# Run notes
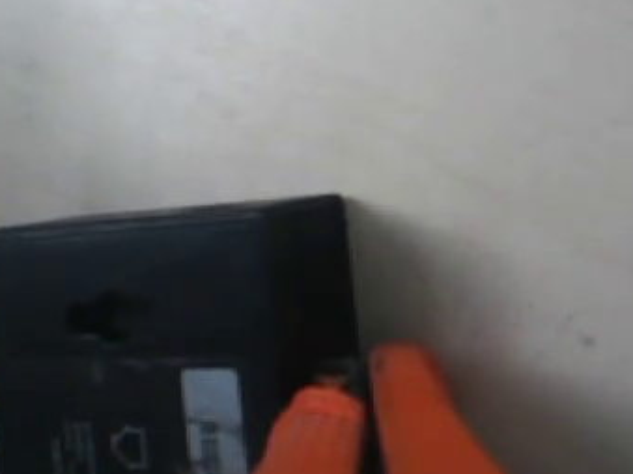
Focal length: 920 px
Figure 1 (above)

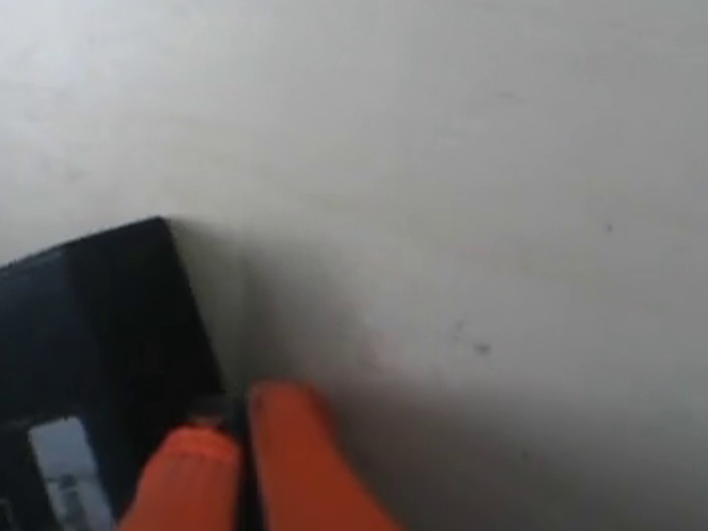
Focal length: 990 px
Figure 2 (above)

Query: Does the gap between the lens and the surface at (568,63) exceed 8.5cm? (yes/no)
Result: Yes.
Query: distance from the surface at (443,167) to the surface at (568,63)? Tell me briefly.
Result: The direct distance between the surface at (443,167) and the surface at (568,63) works out to 2.0cm.
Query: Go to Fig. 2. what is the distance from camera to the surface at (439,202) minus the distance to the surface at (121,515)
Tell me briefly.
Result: The depth of the surface at (439,202) exceeds that of the surface at (121,515) by 2.1cm.
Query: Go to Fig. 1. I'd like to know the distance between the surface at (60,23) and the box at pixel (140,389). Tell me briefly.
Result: The distance of the surface at (60,23) from the box at pixel (140,389) is about 8.4cm.
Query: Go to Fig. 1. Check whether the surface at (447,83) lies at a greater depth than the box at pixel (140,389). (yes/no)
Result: Yes.
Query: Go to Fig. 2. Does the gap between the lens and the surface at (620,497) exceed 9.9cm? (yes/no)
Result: Yes.
